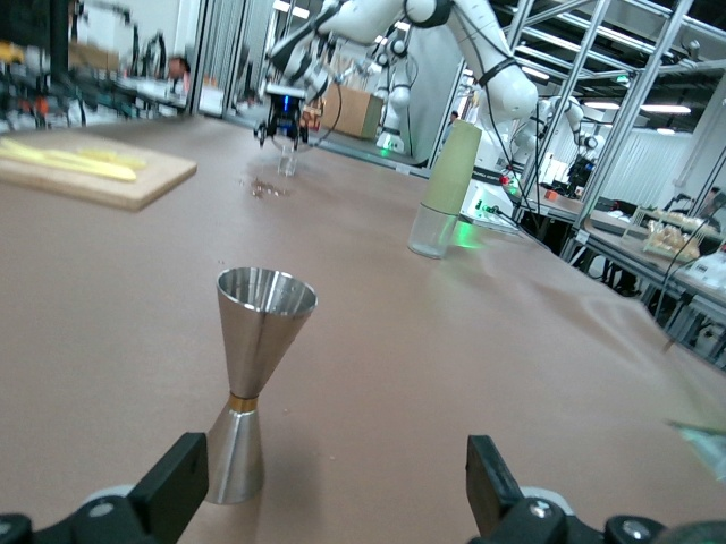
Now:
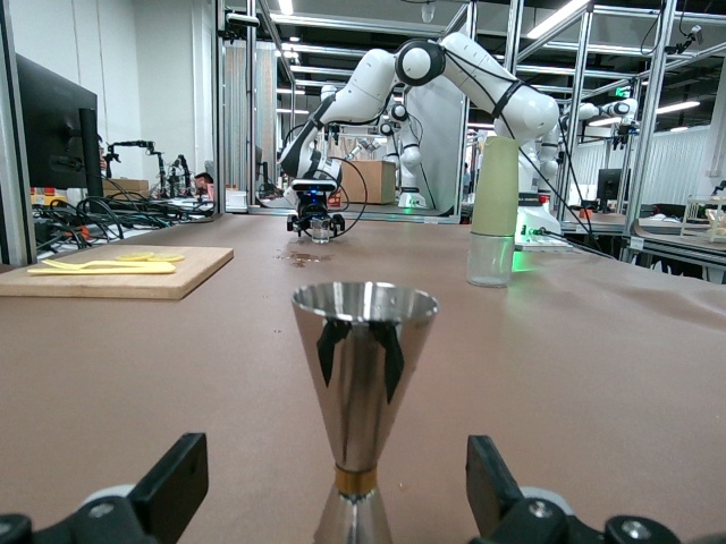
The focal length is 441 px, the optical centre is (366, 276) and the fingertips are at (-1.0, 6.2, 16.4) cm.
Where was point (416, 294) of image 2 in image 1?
[307, 289]
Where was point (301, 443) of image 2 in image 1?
[218, 365]
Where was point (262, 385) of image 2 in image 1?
[197, 311]
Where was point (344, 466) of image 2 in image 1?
[235, 393]
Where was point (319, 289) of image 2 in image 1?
[239, 272]
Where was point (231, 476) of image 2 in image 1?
[157, 380]
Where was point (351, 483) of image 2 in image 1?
[238, 404]
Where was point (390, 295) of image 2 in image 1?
[290, 284]
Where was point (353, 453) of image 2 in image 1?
[242, 386]
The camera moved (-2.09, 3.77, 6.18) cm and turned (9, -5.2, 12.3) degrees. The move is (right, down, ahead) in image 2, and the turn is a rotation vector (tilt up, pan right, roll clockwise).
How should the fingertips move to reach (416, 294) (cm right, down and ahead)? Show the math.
Same point in image 1: (307, 289)
Lens distortion: small
Corrected for the turn = (307, 289) rotated by (-9, 5.2, -12.3) degrees = (358, 367)
Disparity in y = 367 - 294 = 73 px
Pixels from centre = 367 - 276 = 91 px
Depth = (focal length * move down - pixels from centre * move ahead) / disparity = (441 * 3.77 - 91 * 6.18) / 73 = (1662.57 - 562.38) / 73 = 1100.19 / 73 = 15.1 cm
Right of the camera = (x - centre x) * depth / focal length = (416 - 366) * 15.1 / 441 = 1.7 cm
Down from the camera = (y - centre y) * depth / focal length = (294 - 276) * 15.1 / 441 = 0.6 cm
Offset = (right, down, depth) - fingertips = (1.7, 0.6, 15.1) - (-1.0, 6.2, 16.4) = (2.7, -5.6, -1.3) cm
Between the fingers? no
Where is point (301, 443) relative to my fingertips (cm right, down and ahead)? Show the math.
Same point in image 1: (218, 365)
Lens distortion: small
Corrected for the turn = (218, 365) rotated by (-9, 5.2, -12.3) degrees = (285, 463)
Disparity in y = 463 - 443 = 20 px
Pixels from centre = 463 - 276 = 187 px
Depth = (focal length * move down - pixels from centre * move ahead) / disparity = (441 * 3.77 - 187 * 6.18) / 20 = (1662.57 - 1155.66) / 20 = 506.91 / 20 = 25.3 cm
Right of the camera = (x - centre x) * depth / focal length = (301 - 366) * 25.3 / 441 = -3.7 cm
Down from the camera = (y - centre y) * depth / focal length = (443 - 276) * 25.3 / 441 = 9.6 cm
Offset = (right, down, depth) - fingertips = (-3.7, 9.6, 25.3) - (-1.0, 6.2, 16.4) = (-2.7, 3.4, 8.9) cm
Between the fingers? no
